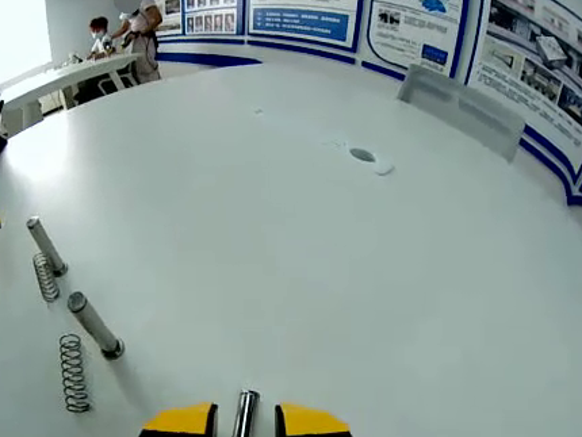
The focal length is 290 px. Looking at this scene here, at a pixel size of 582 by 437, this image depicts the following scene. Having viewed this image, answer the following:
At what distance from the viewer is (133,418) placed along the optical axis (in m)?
0.113

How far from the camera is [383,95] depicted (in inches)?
33.02

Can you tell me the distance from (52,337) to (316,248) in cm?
22.3

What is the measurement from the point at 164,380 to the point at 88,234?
16.5cm

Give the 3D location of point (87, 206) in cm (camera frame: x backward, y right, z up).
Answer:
(-25.0, -21.3, 2.2)

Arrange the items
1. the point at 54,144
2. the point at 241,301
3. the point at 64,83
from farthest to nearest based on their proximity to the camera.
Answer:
the point at 64,83, the point at 54,144, the point at 241,301

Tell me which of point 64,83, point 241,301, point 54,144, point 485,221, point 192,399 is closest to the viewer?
point 192,399

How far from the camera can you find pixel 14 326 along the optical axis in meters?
0.132

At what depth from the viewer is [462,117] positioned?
0.743 metres

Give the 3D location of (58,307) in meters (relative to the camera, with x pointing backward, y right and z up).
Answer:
(-0.156, -0.174, -0.060)

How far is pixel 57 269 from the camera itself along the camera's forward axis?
17.6 cm

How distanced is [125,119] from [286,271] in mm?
447

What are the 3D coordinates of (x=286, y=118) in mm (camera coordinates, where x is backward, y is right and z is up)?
(-491, -4, 180)

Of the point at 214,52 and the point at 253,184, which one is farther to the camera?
the point at 214,52

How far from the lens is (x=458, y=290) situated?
0.232 meters

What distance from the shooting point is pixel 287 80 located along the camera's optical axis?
77.4 centimetres

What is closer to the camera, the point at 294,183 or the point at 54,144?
the point at 294,183

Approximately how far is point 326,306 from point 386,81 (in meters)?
2.098

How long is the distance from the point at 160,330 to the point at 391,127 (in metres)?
0.565

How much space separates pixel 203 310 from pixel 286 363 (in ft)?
0.217

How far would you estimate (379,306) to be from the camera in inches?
8.06

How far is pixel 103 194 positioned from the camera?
0.879ft

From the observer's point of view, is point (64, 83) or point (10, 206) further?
point (64, 83)
